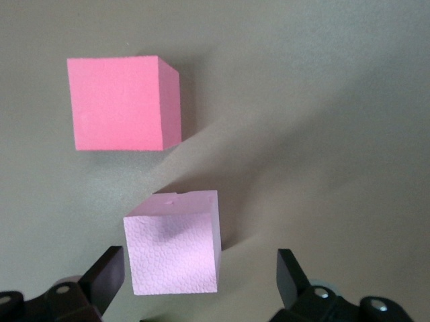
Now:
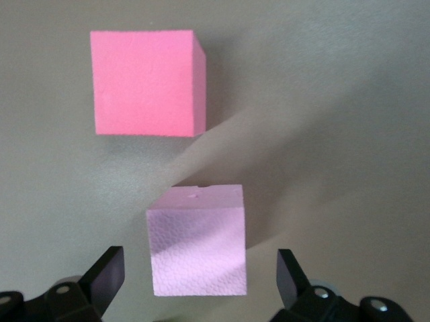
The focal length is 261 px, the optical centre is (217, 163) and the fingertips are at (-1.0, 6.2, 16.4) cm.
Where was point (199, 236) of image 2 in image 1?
[172, 239]
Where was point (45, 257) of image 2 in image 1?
[38, 262]
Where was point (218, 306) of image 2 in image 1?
[200, 304]
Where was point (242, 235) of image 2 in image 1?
[210, 238]
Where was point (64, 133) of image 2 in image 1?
[51, 146]
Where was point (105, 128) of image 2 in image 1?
[84, 145]
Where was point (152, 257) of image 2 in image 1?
[131, 260]
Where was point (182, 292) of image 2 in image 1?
[159, 291]
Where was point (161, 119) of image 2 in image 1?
[133, 135]
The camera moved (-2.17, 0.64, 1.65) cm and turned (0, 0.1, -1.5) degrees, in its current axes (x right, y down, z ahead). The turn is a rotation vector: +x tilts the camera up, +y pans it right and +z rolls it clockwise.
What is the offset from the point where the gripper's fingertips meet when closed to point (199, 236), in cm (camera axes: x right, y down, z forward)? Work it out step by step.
In image 1: (172, 239)
Lens distortion: small
With the camera's turn undone = (172, 239) rotated by (0, -0.1, 1.5) degrees = (170, 238)
Parallax in x = 170 - 199 = -29 px
Pixels from centre = 170 - 217 = -47 px
Depth = (focal length × move right - pixels from centre × move ahead) / parallax = (261 × (-2.17) - (-47) × 1.65) / (-29) = (-566.37 - (-77.55)) / (-29) = -488.82 / (-29) = 16.9 cm
Right of the camera = (x - centre x) × depth / focal length = (199 - 217) × 16.9 / 261 = -1.2 cm
Down from the camera = (y - centre y) × depth / focal length = (236 - 163) × 16.9 / 261 = 4.7 cm
Offset = (right, down, depth) - fingertips = (-1.2, 4.7, 16.9) - (-1.0, 6.2, 16.4) = (-0.2, -1.5, 0.5) cm
If I closed now, would that point be between the fingertips? maybe
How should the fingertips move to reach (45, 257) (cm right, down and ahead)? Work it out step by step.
In image 1: (38, 262)
Lens distortion: small, but the shift is too small to rely on once the turn is undone
Depth by eye ≈ 24.0 cm
Right of the camera ≈ -16.0 cm
Down from the camera ≈ 8.7 cm
Offset = (right, down, depth) - fingertips = (-16.0, 8.7, 24.0) - (-1.0, 6.2, 16.4) = (-15.0, 2.5, 7.6) cm
If I closed now, would that point be between the fingertips? no
